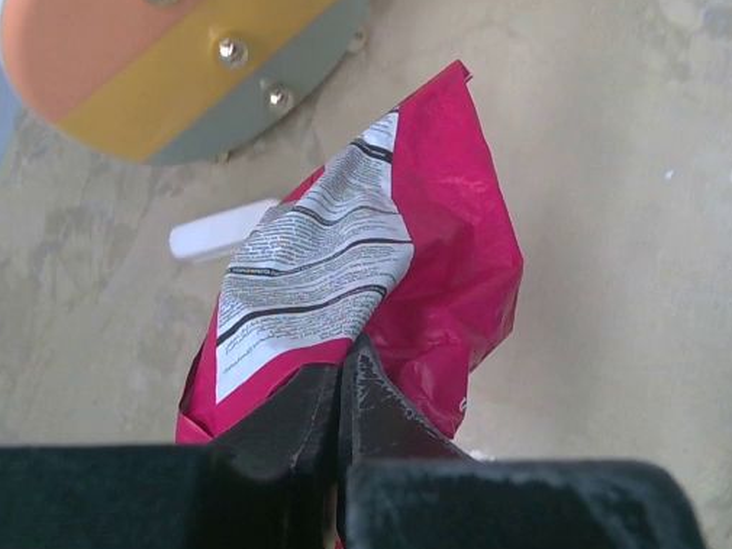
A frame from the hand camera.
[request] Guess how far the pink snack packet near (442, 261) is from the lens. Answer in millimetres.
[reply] 177 mm, roughly.
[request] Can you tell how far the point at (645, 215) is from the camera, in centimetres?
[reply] The camera is 40.9 cm from the point at (645, 215).
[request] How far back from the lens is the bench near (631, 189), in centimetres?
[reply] Roughly 41.3 cm from the viewpoint.
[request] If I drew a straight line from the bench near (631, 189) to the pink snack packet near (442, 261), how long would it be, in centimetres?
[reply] Around 30.0 cm.
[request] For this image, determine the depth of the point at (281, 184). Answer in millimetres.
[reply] Roughly 486 mm from the viewpoint.
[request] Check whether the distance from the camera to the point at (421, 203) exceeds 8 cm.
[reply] Yes.
